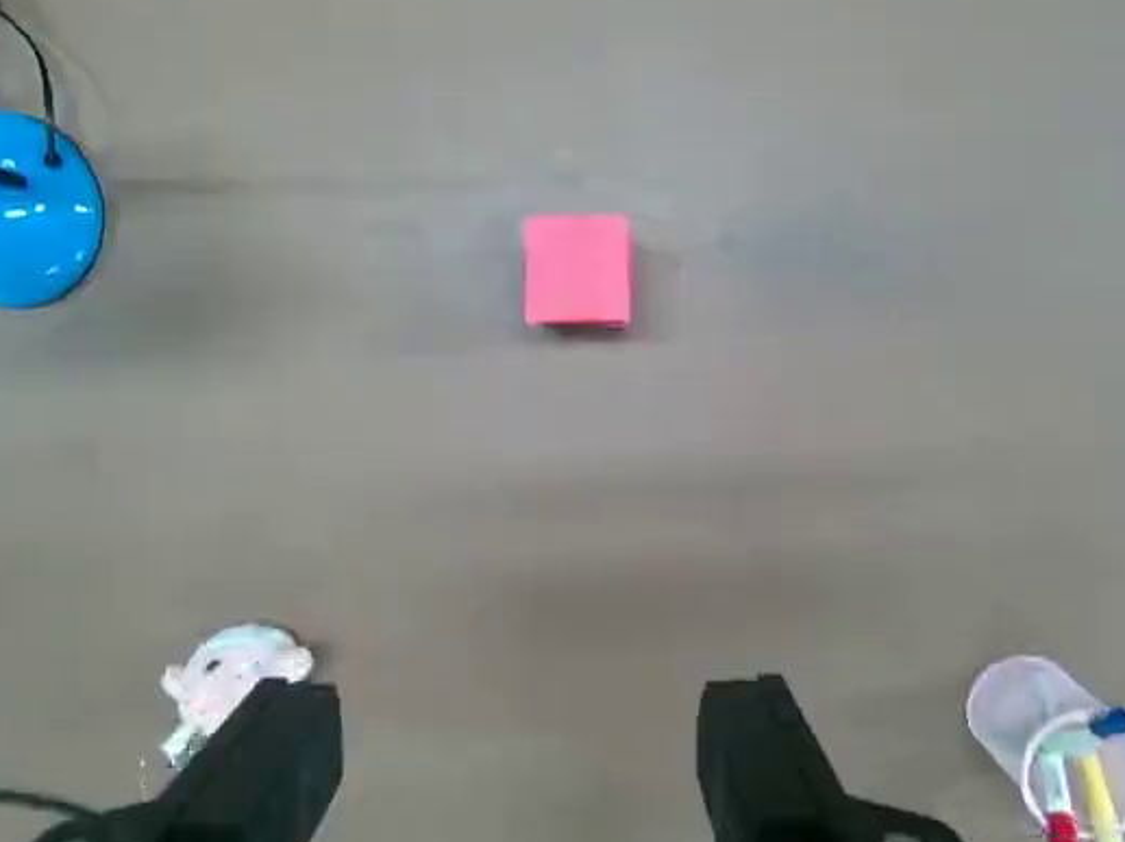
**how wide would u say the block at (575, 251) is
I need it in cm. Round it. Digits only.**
6

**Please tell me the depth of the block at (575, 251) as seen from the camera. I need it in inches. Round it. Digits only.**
19

